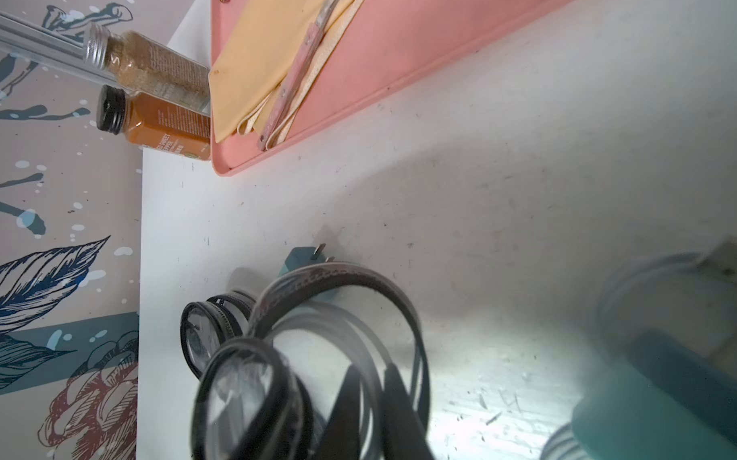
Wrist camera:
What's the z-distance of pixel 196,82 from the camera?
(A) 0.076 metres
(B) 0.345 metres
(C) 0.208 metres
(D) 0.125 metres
(B)
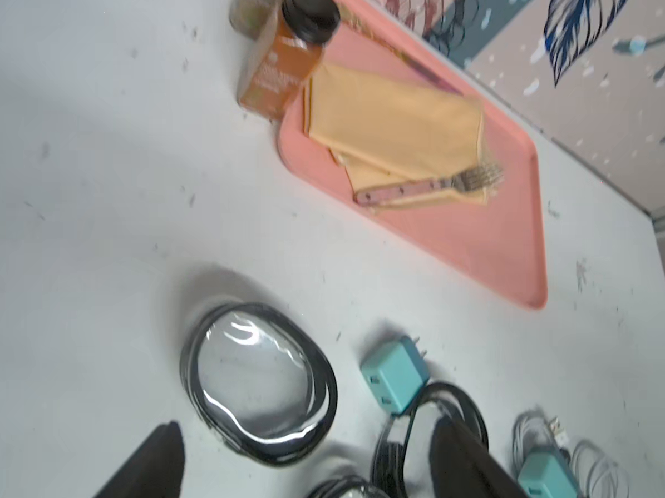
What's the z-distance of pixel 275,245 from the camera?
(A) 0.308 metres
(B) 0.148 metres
(A)
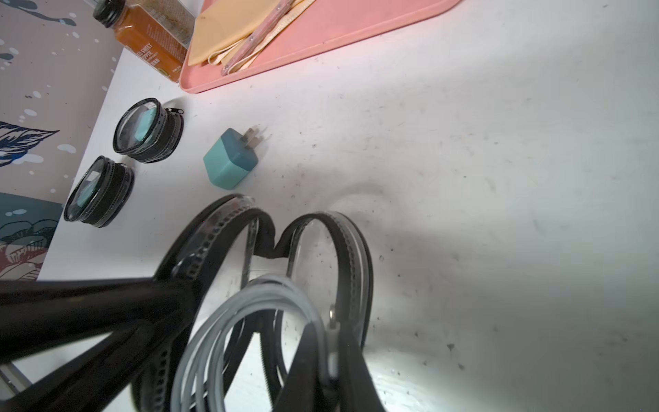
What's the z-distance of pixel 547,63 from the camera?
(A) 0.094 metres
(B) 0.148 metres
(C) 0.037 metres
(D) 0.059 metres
(B)
